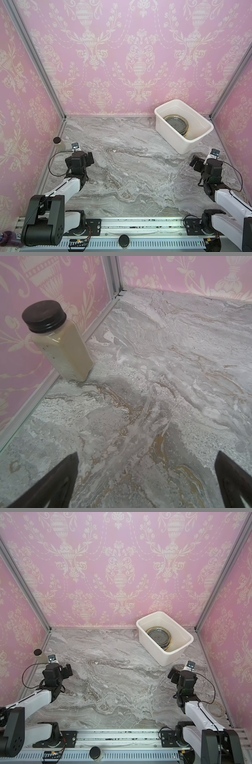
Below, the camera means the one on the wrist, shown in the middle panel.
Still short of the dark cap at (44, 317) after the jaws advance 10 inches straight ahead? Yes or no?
no
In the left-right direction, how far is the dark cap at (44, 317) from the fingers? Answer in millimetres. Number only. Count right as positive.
-109
